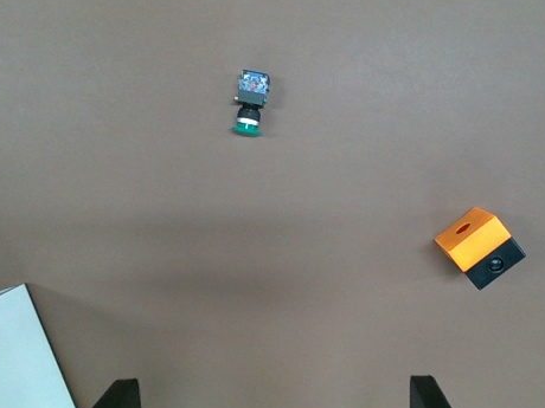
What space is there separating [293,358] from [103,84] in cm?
46.4

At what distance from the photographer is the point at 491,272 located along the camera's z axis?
0.536 m

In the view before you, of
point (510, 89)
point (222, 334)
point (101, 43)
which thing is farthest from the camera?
point (222, 334)

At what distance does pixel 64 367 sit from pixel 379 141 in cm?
57.0

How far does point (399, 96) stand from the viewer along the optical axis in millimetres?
590

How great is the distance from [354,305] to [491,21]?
0.414 meters

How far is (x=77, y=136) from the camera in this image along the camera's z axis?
25.40 inches

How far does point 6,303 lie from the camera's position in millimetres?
633

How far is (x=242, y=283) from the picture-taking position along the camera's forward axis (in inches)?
25.72

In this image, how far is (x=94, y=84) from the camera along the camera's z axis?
0.631m

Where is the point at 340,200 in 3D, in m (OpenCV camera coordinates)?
(0.093, -0.005, 0.620)

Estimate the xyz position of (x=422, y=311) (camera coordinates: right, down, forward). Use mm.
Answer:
(213, 153, 632)

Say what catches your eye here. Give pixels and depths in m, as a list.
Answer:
- table (267,407): 0.681 m

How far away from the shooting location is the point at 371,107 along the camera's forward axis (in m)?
0.596

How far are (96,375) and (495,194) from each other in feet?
2.084

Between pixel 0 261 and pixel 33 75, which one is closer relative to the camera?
pixel 33 75

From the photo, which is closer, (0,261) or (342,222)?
(342,222)

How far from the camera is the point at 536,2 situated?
0.552 meters
